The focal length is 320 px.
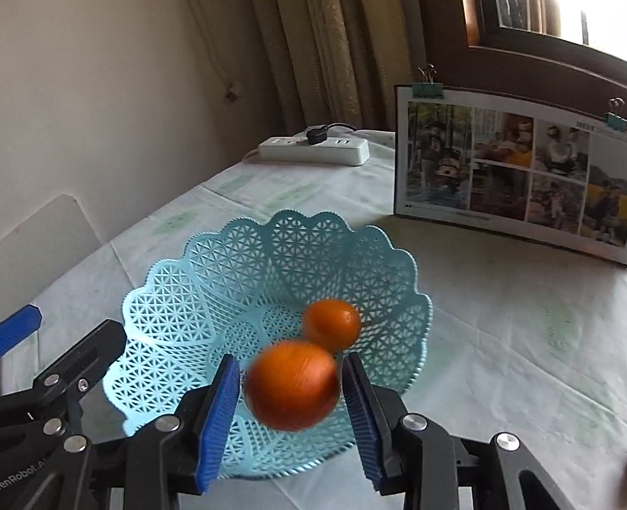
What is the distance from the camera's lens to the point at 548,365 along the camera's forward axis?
6.94 inches

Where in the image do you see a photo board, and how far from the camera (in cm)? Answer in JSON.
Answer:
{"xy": [520, 170], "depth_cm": 26.3}

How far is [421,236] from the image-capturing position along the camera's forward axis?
313mm

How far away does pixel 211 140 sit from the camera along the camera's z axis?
2.549ft

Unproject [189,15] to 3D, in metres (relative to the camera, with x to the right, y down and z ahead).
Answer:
(-0.290, -0.606, 0.588)

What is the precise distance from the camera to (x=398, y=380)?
0.507 feet

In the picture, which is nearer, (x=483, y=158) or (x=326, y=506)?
(x=326, y=506)

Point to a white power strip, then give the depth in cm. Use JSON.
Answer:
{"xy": [314, 148], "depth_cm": 48.3}

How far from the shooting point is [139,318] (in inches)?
8.55

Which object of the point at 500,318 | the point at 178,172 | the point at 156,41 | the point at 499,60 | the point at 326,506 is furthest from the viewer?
the point at 178,172

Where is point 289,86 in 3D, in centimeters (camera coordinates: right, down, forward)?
(-5.6, -45.4, 77.3)

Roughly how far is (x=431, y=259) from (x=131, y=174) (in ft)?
2.278

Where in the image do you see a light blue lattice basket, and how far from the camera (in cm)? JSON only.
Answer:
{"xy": [169, 291], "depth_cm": 24.6}

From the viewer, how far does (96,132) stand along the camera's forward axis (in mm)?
565

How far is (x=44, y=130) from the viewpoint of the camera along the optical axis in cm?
46.9

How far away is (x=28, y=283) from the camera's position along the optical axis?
53.4cm

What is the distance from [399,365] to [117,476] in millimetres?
150

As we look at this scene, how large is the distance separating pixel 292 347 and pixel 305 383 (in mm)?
15

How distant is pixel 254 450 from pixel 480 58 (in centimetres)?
79.9

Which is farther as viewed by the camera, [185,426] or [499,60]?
[499,60]
